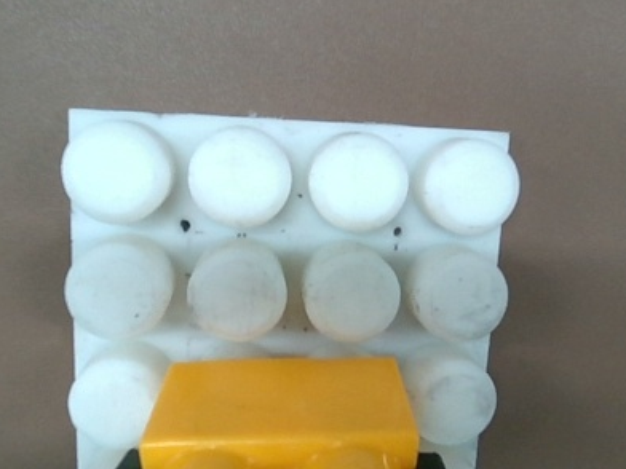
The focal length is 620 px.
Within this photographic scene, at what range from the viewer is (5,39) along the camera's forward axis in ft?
0.567

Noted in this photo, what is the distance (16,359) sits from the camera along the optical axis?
0.189m

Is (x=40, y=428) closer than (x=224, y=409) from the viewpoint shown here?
No

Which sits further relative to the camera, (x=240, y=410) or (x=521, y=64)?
(x=521, y=64)

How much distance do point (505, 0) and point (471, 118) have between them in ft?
0.118

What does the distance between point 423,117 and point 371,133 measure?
18mm

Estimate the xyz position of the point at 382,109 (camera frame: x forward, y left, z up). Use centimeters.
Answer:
(18.7, -2.1, 3.8)

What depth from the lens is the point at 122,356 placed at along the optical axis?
0.580ft

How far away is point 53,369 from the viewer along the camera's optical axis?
0.191 meters

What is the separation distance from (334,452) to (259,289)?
52mm

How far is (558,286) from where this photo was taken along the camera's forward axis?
0.203 metres

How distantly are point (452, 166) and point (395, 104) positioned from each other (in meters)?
0.030

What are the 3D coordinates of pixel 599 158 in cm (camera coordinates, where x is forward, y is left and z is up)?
(19.7, -9.2, 2.4)

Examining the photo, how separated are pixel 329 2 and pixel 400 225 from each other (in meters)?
0.068

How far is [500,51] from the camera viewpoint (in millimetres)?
188

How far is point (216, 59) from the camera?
0.590ft

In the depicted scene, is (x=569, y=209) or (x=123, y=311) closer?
(x=123, y=311)

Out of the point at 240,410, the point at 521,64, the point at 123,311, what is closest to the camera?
the point at 240,410

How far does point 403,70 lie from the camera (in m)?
0.186

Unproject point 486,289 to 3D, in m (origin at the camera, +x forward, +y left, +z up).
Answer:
(0.175, -0.049, -0.016)

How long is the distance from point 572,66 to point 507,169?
1.87 inches

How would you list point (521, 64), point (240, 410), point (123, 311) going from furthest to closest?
point (521, 64), point (123, 311), point (240, 410)

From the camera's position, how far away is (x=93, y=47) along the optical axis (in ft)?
0.576
